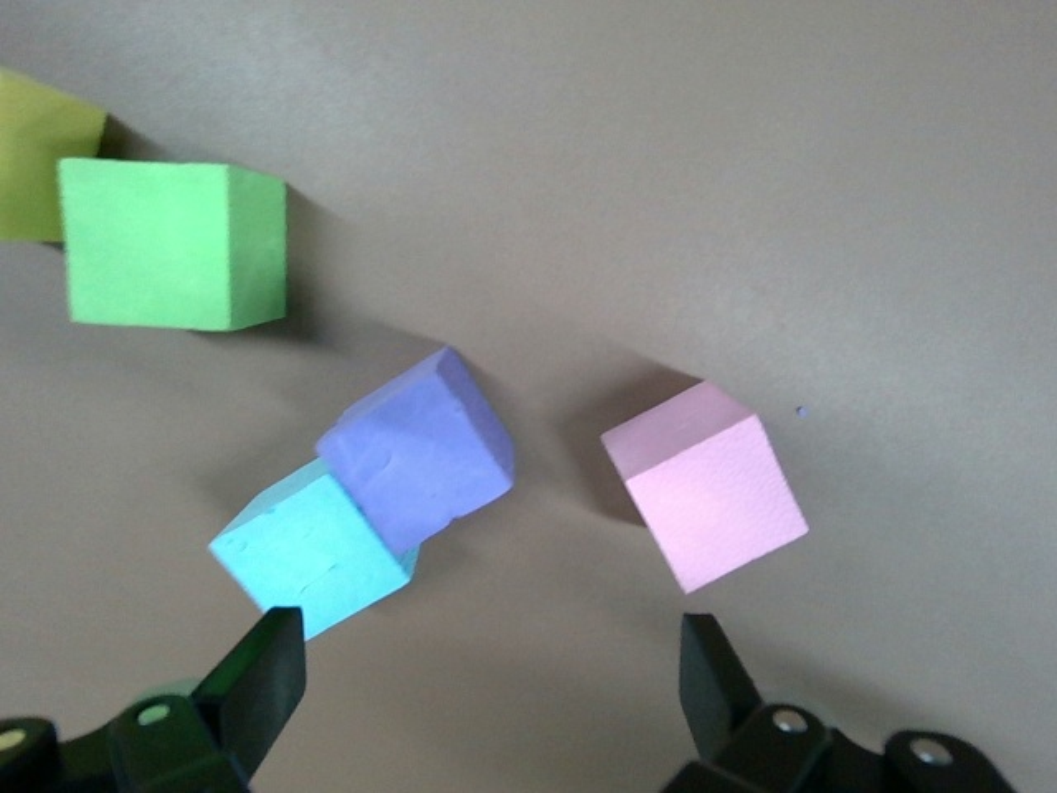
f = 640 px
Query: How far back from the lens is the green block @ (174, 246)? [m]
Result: approx. 0.233 m
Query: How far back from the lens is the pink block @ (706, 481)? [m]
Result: approx. 0.260 m
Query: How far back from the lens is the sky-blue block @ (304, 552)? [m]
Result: approx. 0.267 m
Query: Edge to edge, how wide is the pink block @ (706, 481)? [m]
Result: approx. 0.060 m
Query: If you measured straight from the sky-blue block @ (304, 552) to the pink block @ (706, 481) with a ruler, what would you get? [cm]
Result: approx. 16.9 cm
